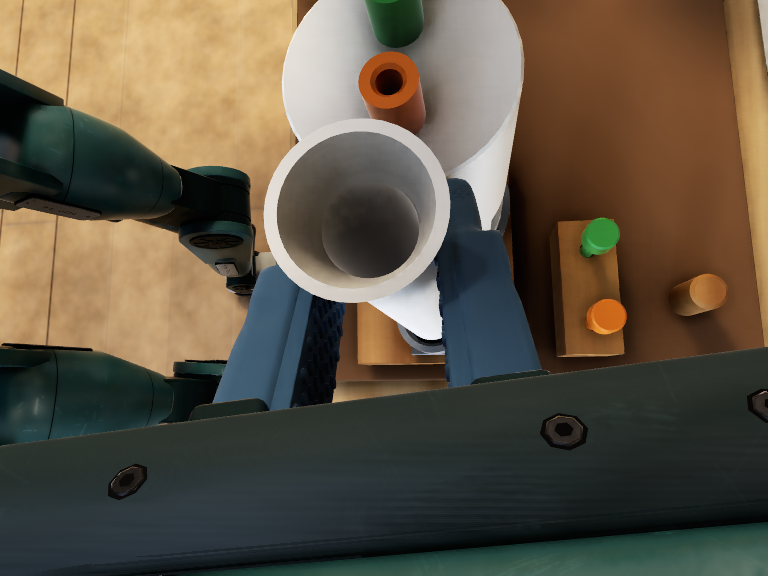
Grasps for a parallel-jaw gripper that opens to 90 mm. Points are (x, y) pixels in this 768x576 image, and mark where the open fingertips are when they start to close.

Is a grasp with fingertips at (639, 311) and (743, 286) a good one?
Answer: Yes

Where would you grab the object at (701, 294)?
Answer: [[674, 264], [706, 332]]

